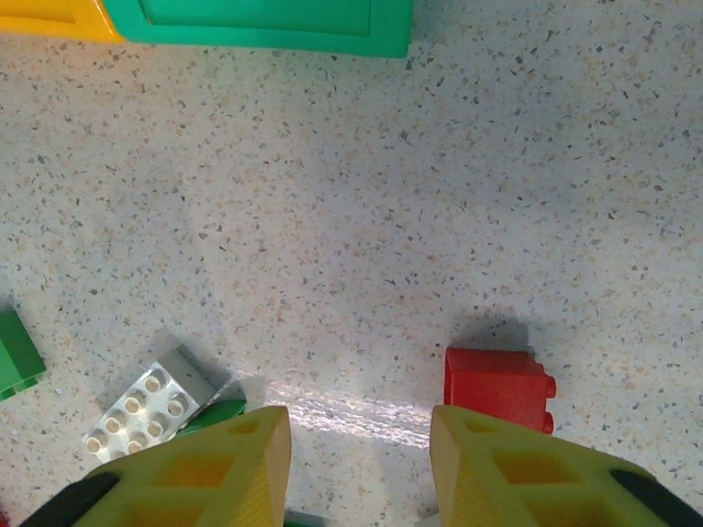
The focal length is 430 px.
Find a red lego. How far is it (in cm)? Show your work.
Location: (501, 384)
Edges: (445, 385), (555, 394)
Span in pixels = √((555 - 445)² + (394 - 385)²) = 110 px
True span ≈ 4.4 cm
Depth = focal length · true span / span in pixels = 430 · 4.4 / 110 = 17.2 cm
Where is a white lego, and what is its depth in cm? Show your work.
Location: (167, 395)
Edges: (100, 459), (195, 368)
Span in pixels = √((195 - 100)² + (459 - 368)²) = 132 px
True span ≈ 6.7 cm
Depth = focal length · true span / span in pixels = 430 · 6.7 / 132 = 21.8 cm
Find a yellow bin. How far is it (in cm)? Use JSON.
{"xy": [69, 19], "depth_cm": 17.1}
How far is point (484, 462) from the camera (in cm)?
6.5
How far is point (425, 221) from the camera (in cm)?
20.1
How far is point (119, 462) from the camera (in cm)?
6.7
